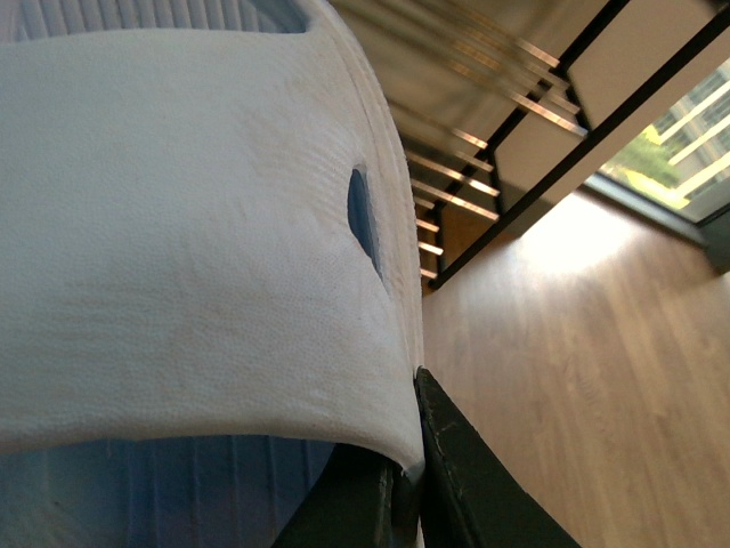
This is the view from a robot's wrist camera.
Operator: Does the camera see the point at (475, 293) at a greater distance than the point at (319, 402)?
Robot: yes
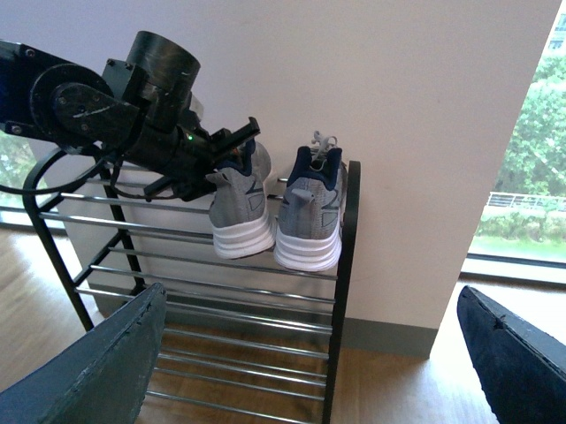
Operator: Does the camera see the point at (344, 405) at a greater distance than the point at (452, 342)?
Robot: no
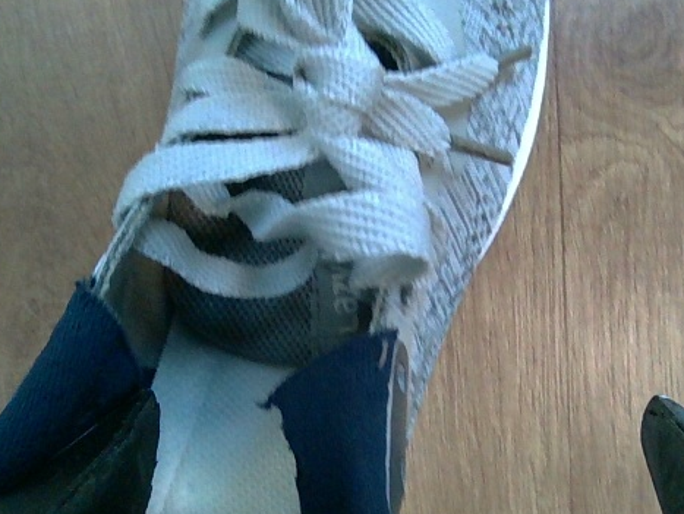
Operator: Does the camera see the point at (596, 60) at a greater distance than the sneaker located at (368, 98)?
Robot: yes
